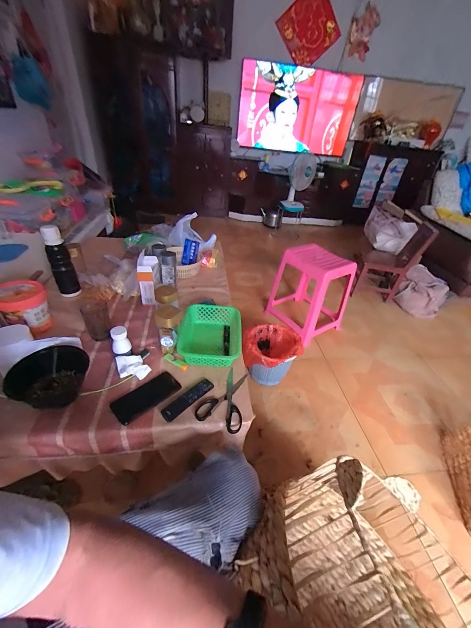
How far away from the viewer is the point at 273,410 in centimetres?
115.1

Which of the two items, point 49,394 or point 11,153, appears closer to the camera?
point 49,394

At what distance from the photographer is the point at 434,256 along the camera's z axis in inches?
73.16

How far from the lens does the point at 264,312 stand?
5.694 feet

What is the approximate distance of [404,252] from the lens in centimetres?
183.3

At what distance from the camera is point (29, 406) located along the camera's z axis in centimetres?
60.0

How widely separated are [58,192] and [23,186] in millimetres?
151

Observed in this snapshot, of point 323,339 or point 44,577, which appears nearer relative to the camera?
point 44,577

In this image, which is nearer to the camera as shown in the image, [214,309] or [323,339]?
[214,309]

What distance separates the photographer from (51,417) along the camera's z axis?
0.60m

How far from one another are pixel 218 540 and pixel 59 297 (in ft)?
3.08

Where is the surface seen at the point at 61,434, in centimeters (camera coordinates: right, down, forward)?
(-38.5, 26.5, 57.3)

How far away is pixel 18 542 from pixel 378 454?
3.845 ft

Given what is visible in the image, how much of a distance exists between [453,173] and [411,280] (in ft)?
3.11

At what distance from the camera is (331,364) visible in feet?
4.46

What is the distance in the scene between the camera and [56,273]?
0.92 meters

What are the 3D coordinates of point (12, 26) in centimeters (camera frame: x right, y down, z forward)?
(-113.8, -146.2, 132.0)

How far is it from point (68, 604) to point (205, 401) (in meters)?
0.43

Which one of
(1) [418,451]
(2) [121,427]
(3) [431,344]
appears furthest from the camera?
(3) [431,344]

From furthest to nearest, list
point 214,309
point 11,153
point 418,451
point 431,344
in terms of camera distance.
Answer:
point 431,344, point 11,153, point 418,451, point 214,309

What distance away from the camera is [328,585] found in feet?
2.25

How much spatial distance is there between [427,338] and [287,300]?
0.90m

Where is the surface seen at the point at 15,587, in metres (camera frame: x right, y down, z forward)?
(-0.169, 0.210, 0.199)
